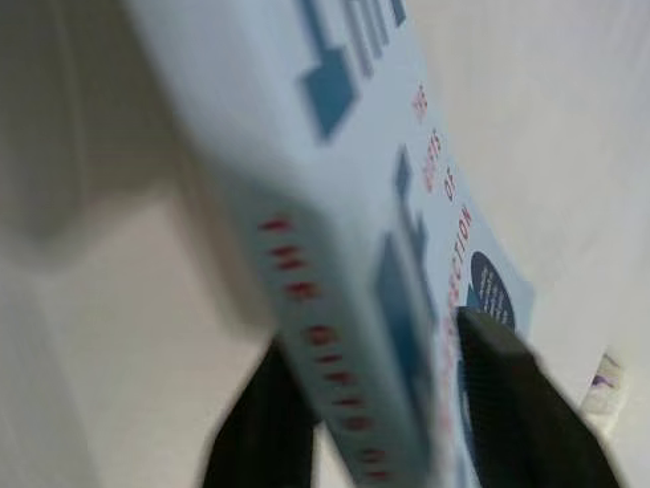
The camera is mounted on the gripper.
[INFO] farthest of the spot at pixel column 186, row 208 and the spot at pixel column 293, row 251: The spot at pixel column 186, row 208
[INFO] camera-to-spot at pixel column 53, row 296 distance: 5.3 in
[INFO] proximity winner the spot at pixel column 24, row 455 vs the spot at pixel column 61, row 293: The spot at pixel column 61, row 293
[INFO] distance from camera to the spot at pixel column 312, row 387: 2.8 in
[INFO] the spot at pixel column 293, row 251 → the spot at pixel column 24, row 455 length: 5.7 in
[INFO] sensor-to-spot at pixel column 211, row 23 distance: 2.6 in
